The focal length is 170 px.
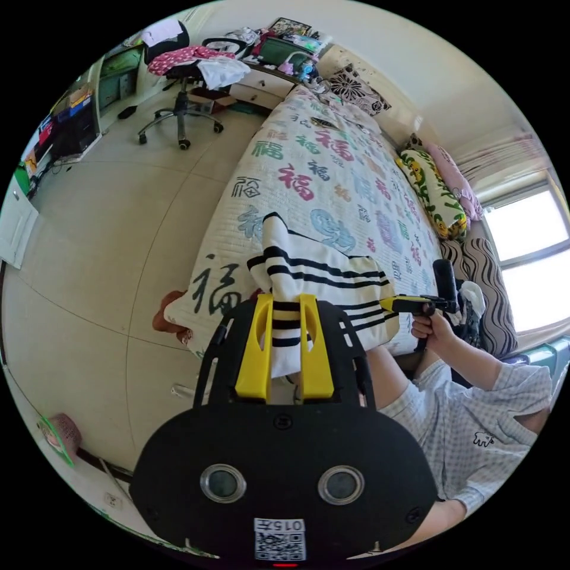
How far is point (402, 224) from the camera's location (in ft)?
2.648

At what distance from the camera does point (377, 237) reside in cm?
62.6

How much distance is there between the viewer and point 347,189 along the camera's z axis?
604mm

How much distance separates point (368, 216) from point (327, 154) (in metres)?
0.357

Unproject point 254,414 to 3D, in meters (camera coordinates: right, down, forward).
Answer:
(-0.011, 0.043, 0.047)

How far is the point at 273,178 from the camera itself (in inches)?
17.35

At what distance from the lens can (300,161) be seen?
0.518 metres

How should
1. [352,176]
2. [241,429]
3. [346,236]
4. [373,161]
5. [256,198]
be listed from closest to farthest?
[241,429], [256,198], [346,236], [352,176], [373,161]

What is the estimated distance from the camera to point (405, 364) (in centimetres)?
91.6

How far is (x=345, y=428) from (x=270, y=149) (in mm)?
698

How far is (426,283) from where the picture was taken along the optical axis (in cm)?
84.0

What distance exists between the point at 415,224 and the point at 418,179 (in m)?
0.867

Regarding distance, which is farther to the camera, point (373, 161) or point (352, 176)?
point (373, 161)

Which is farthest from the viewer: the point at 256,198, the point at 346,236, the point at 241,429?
the point at 346,236

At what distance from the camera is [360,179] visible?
27.17 inches

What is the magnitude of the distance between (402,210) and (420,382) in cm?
104.2

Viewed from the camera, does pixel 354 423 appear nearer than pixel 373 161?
Yes

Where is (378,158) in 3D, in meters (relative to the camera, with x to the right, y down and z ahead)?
(0.727, -1.058, 0.955)

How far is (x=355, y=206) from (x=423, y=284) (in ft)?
2.192

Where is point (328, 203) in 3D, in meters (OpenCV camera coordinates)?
(0.142, -0.305, 0.530)

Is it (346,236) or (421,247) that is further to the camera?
(421,247)

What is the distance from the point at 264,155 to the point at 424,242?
49.14 inches

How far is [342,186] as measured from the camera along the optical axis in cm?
59.2
